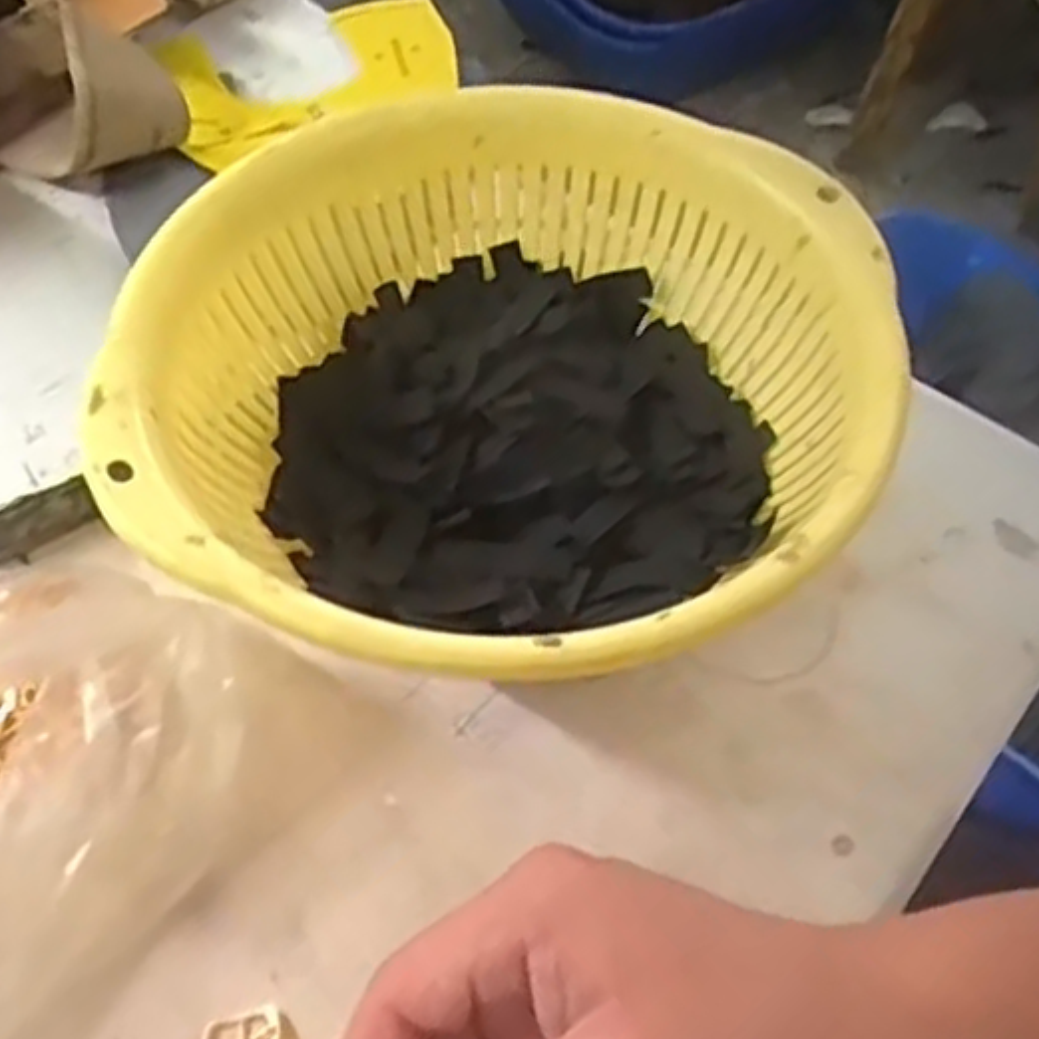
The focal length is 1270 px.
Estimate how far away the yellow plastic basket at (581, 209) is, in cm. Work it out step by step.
Endpoints: (88, 383), (911, 383)
Actual span ~ 31.6 cm
Apparent span = 911 - 88 = 823 px
Distance = focal length * actual span / apparent span = 1270 * 31.6 / 823 = 48.8 cm
